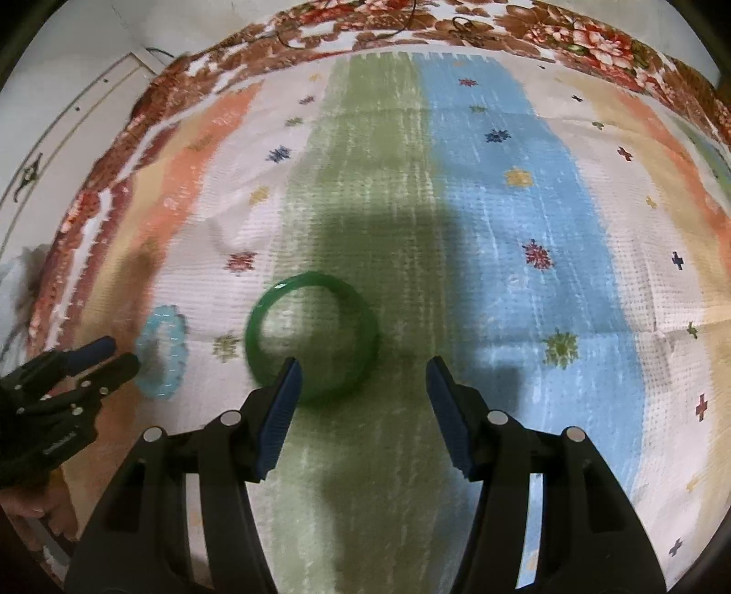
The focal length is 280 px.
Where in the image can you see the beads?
(162, 352)

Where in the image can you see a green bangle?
(313, 336)

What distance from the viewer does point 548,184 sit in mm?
158

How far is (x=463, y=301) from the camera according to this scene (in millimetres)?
140

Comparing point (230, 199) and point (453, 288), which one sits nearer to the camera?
point (453, 288)

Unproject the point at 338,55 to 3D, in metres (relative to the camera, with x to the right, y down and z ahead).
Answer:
(-0.041, -0.368, 0.312)

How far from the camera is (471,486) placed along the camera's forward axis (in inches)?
4.02

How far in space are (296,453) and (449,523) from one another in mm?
84

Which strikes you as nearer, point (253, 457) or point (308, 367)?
point (253, 457)

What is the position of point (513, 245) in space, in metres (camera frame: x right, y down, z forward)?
(0.087, -0.030, 0.146)

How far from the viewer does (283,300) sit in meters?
0.159

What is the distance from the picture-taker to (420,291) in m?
0.147

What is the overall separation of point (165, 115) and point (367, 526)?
2.383 ft

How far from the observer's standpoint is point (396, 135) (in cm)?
20.5

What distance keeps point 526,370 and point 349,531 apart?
0.118m

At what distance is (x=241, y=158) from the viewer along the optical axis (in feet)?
0.768

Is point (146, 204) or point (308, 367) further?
point (146, 204)

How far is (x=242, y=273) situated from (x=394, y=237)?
0.101 meters

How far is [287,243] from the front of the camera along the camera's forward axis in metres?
0.176
